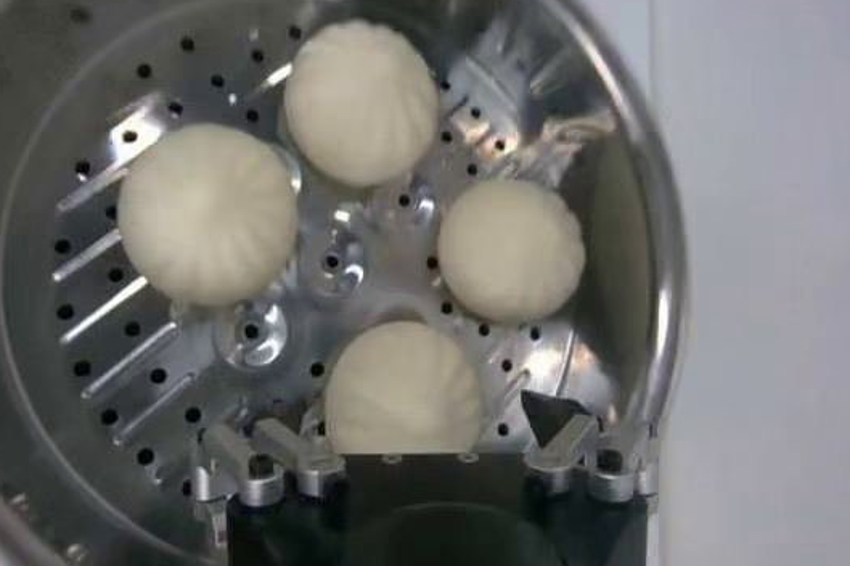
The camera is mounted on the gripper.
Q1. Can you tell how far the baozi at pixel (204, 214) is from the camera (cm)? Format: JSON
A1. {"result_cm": 20.4}

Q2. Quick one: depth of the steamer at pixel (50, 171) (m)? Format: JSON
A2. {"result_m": 0.229}

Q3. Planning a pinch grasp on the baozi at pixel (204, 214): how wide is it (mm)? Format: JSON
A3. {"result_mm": 70}

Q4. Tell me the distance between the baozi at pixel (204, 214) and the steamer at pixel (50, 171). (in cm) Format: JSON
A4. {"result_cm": 8.4}

